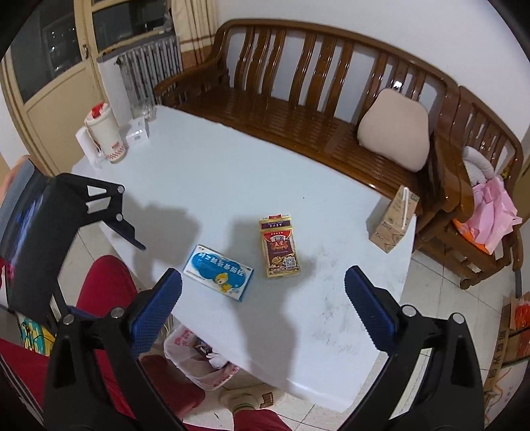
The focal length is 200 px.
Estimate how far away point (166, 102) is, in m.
1.059
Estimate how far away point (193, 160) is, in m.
0.511
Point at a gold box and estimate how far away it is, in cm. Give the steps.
Position in the image: (279, 245)
Edge pixels: (274, 216), (283, 275)
Apparent span = √((283 - 274)² + (275 - 216)²) = 60 px
True span ≈ 10.5 cm
Distance from the camera = focal length × true span / apparent span = 200 × 10.5 / 60 = 35.0 cm
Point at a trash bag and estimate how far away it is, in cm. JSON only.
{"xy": [199, 365], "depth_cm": 52.7}
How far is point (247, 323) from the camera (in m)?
0.296
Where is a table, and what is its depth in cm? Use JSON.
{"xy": [331, 315], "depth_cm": 30.2}
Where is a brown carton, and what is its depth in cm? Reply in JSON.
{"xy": [393, 220], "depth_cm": 32.2}
